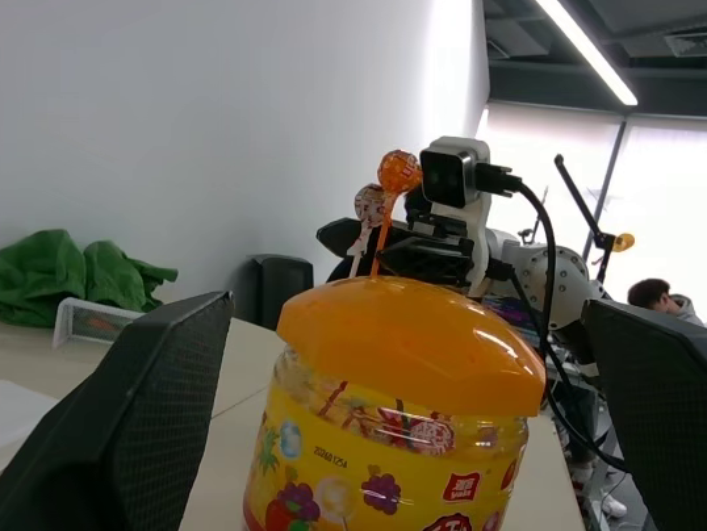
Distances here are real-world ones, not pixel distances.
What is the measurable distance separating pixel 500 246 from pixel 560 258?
5.0 cm

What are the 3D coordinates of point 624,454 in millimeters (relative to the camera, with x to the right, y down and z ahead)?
(45, 31, 83)

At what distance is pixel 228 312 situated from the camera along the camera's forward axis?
3.94 inches

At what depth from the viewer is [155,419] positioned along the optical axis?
6.6cm

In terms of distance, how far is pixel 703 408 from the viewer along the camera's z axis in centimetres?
6.5

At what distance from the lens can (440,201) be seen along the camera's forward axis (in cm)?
36.3

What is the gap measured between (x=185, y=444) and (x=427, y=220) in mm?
305

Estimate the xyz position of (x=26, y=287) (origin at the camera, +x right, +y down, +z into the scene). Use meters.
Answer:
(-0.496, 0.033, 0.796)

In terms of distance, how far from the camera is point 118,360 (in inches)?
2.65

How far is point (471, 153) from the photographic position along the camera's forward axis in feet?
1.152

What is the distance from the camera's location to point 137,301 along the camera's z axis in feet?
2.766

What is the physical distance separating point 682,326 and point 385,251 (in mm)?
248

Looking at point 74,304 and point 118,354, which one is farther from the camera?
point 74,304

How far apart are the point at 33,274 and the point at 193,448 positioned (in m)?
0.880

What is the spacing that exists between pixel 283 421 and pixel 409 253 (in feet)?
0.428

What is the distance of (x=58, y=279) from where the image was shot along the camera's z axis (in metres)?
0.804

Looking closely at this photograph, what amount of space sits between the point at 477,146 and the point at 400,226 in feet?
0.260

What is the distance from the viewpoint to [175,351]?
0.241ft

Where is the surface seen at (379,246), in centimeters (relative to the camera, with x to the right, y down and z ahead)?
(1.5, -1.2, 32.5)

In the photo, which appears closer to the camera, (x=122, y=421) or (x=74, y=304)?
(x=122, y=421)
